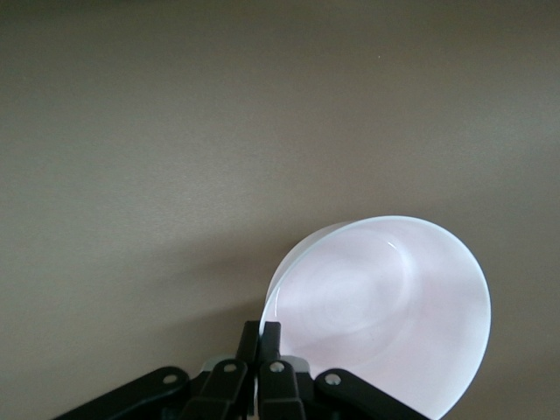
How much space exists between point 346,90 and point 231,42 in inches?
3.78

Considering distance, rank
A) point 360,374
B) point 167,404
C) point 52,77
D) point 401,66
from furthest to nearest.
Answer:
point 401,66, point 52,77, point 360,374, point 167,404

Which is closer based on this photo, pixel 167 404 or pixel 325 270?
pixel 167 404

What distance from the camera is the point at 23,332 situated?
0.229m

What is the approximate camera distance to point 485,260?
0.938ft

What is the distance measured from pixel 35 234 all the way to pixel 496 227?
0.358 meters

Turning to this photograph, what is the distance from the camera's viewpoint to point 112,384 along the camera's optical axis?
23.8cm

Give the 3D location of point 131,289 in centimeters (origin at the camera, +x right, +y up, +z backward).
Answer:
(-10.8, -5.4, -24.1)

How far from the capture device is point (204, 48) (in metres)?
0.251

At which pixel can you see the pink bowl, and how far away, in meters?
(385, 316), 0.214 meters

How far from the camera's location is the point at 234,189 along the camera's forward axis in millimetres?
253

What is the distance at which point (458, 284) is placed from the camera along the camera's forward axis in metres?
0.180

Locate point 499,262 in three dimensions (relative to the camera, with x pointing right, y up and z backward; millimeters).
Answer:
(185, -42, -288)

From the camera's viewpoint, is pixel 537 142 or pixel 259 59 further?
pixel 537 142

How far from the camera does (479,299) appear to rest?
0.172 meters

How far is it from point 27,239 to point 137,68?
0.142 m

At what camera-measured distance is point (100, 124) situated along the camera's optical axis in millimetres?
239

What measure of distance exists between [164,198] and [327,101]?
0.472ft
